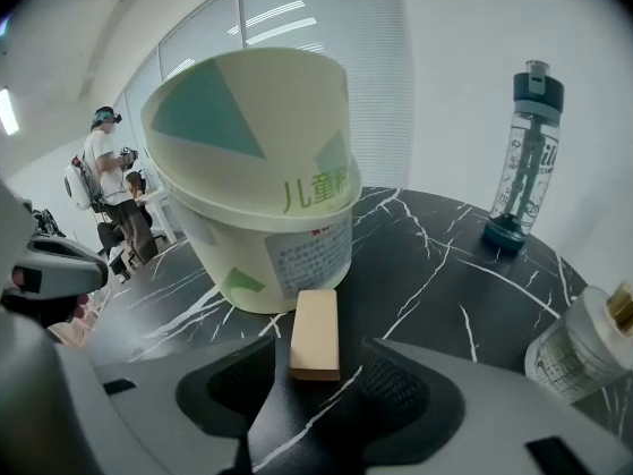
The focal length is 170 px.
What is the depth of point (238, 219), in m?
0.091
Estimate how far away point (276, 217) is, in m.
0.098
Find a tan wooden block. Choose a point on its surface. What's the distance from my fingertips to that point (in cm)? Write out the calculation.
Where the fingertips would meet: pixel (310, 334), depth: about 10.7 cm
Tan wooden block: pixel (315, 332), depth: about 10.6 cm
Ahead = object depth - fingertip depth = 10.6 - 10.7 = -0.1 cm
Right of the fingertips: about 0.3 cm
Down from the fingertips: about -0.1 cm
Distance = sqrt(ahead^2 + right^2 + down^2) = sqrt((-0.1)^2 + 0.3^2 + (-0.1)^2) = 0.3 cm
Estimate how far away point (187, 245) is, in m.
0.289
